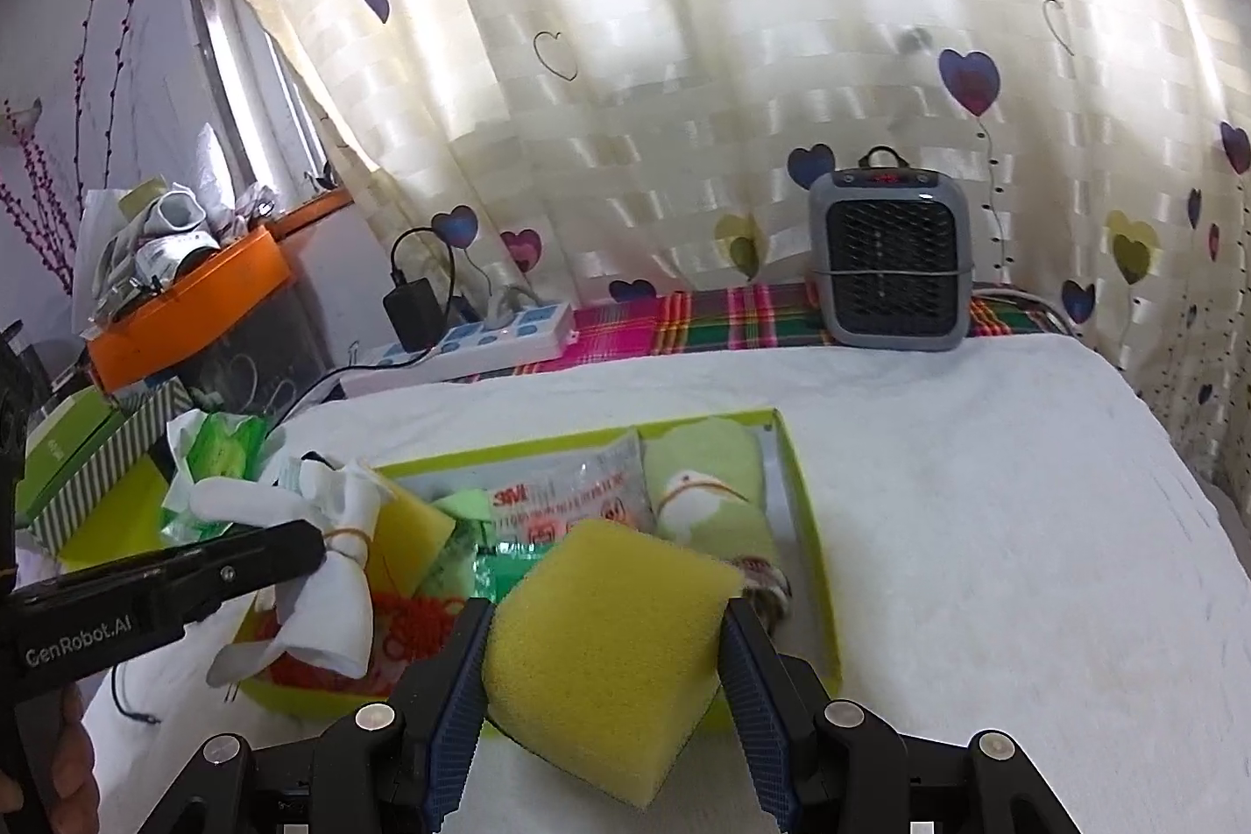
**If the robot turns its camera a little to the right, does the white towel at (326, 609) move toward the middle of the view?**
no

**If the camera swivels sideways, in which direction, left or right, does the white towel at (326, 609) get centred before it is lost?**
left

